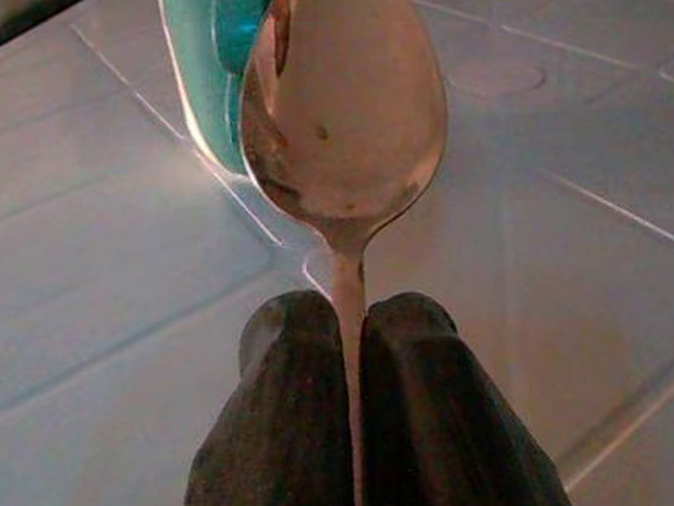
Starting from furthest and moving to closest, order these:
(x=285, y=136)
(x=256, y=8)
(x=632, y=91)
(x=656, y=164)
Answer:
1. (x=632, y=91)
2. (x=656, y=164)
3. (x=256, y=8)
4. (x=285, y=136)

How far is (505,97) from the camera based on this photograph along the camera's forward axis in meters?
0.29

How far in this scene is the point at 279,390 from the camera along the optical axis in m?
0.07

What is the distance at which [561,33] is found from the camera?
0.36 metres

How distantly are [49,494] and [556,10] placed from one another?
1.259 ft

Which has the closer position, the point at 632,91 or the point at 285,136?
the point at 285,136

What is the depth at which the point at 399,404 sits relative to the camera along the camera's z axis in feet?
0.23

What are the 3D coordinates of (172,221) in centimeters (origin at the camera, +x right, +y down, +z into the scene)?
(-5.8, -1.1, 21.9)

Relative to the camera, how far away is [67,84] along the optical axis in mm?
354

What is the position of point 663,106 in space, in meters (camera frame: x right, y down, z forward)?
(0.133, -0.060, 0.274)

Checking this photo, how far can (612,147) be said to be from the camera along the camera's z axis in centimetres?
24.6

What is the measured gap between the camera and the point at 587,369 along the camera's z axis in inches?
5.98

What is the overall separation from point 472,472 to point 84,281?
0.16m

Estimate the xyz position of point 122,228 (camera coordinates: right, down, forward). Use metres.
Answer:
(-0.076, -0.009, 0.217)

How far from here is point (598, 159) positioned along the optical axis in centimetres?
23.9

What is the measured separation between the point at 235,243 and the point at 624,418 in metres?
0.12

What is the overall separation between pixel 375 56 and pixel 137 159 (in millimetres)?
168

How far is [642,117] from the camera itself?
26.5 cm

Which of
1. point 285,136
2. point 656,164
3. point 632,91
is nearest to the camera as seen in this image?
point 285,136

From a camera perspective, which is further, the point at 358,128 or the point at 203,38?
the point at 203,38

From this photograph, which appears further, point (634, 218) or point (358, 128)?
point (634, 218)

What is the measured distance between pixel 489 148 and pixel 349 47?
0.14 m

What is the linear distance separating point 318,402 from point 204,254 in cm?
14.0
